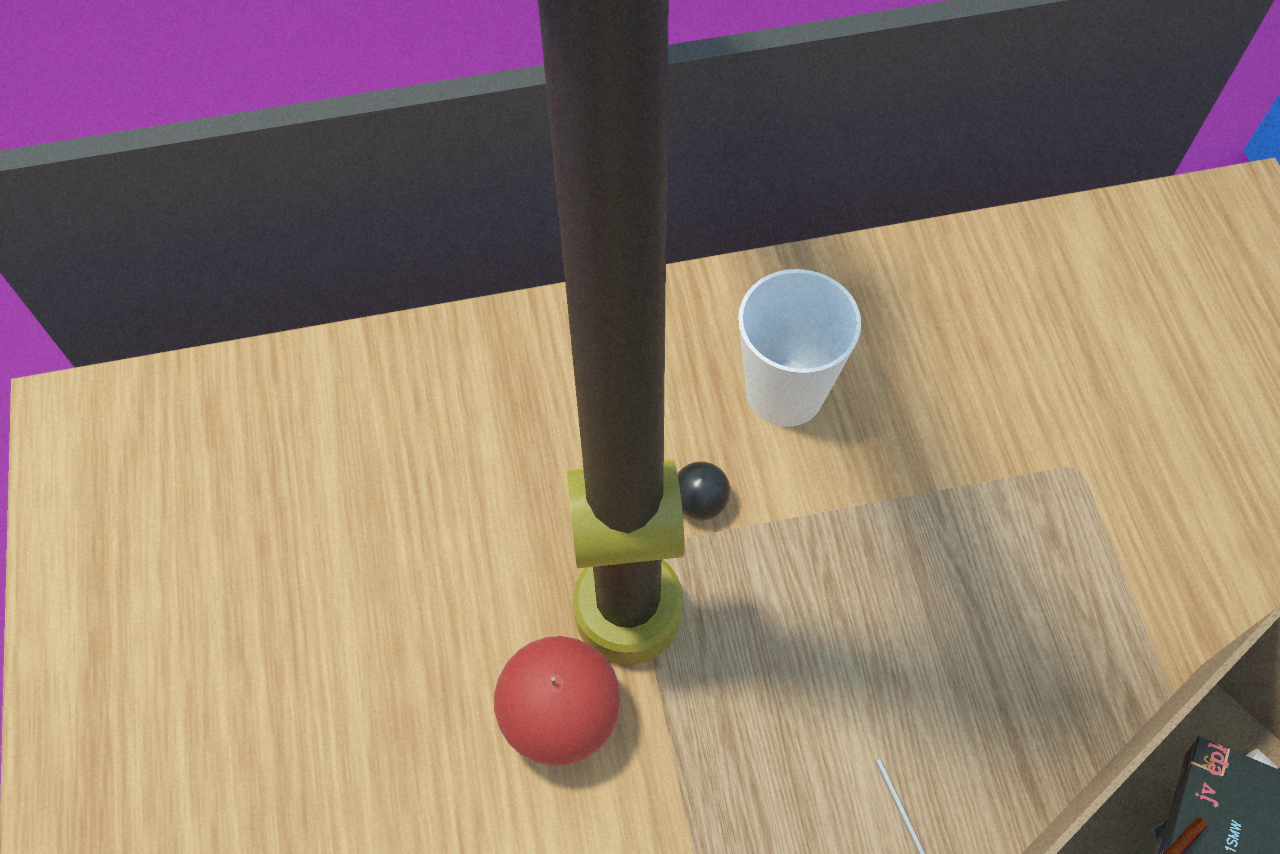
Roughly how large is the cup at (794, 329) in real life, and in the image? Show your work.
True size: about 11.4 cm
Edges: (751, 407), (825, 275)
Size in pixels = sqrt((825 - 751)^2 + (407 - 275)^2) = 151 px
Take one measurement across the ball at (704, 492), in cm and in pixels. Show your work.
True size: about 4.1 cm
Edges: (701, 462), (708, 518)
Size in pixels = sqrt((708 - 701)^2 + (518 - 462)^2) = 56 px
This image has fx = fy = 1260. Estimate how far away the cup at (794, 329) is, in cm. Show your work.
Distance = focal length * true size / size in pixels = 1260 * 11.4 / 151 = 95.1 cm
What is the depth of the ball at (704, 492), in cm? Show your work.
Distance = focal length * true size / size in pixels = 1260 * 4.1 / 56 = 92.2 cm
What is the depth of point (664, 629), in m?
0.85
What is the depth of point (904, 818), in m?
0.83
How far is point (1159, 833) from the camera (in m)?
0.80
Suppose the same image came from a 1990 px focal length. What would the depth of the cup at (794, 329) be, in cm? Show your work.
Distance = focal length * true size / size in pixels = 1990 * 11.4 / 151 = 150.2 cm
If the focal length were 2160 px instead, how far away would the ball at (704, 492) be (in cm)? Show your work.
Distance = focal length * true size / size in pixels = 2160 * 4.1 / 56 = 158.1 cm
